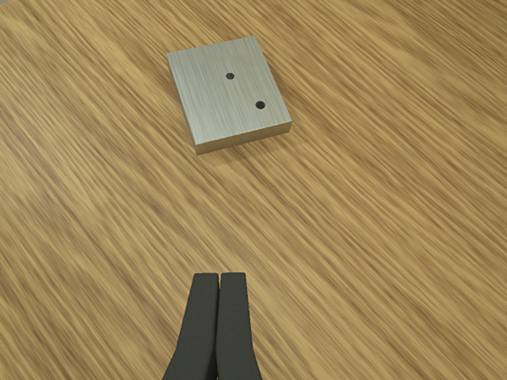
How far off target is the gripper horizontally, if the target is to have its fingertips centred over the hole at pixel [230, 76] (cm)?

19.5 cm

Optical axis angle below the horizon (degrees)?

65°

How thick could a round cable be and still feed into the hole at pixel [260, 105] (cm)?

0.8 cm

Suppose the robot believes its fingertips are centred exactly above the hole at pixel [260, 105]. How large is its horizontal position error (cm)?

17.0 cm

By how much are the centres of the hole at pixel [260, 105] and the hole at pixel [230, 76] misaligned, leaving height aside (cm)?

3.6 cm

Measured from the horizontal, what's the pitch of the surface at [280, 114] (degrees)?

0°

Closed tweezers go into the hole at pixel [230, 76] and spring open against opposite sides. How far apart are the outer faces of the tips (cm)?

0.7 cm

